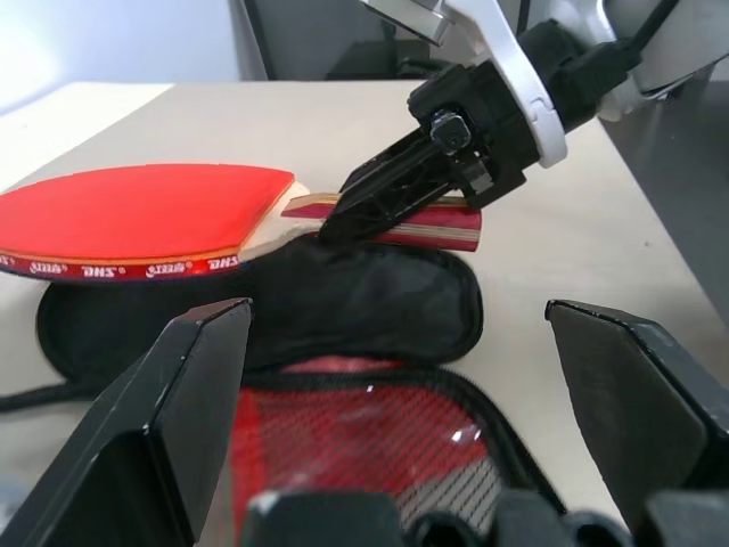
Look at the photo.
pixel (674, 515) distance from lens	2.0 inches
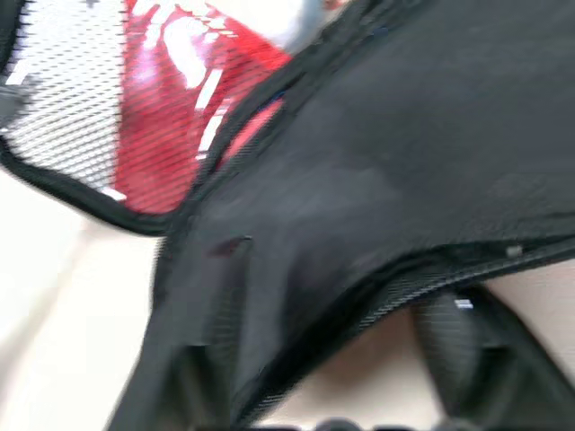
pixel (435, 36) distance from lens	5.0 inches
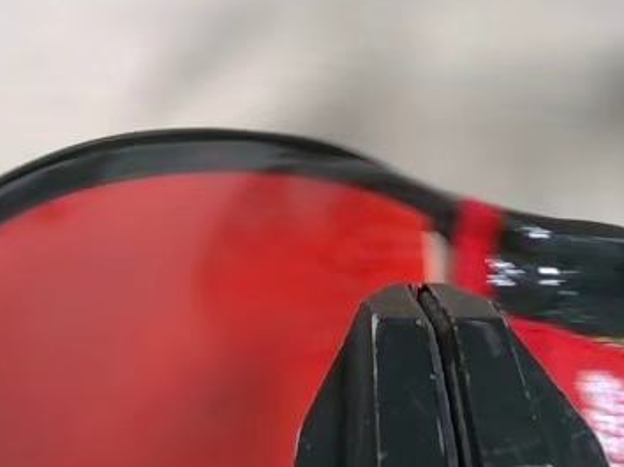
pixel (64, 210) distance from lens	8.0 inches
